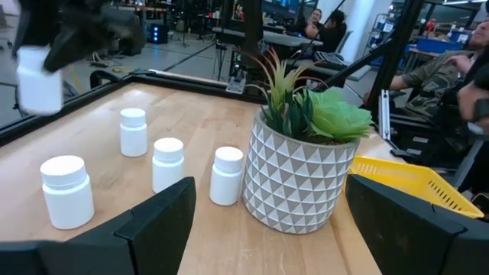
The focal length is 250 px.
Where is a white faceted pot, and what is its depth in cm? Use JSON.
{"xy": [296, 170], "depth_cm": 26.4}
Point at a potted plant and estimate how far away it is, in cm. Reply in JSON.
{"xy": [309, 127], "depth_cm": 25.4}
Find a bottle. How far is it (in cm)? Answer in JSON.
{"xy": [66, 186], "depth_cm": 23.9}
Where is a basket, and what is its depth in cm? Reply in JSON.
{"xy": [415, 179], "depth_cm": 39.3}
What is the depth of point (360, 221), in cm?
9.5
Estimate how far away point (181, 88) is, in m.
0.743
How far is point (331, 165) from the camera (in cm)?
26.2
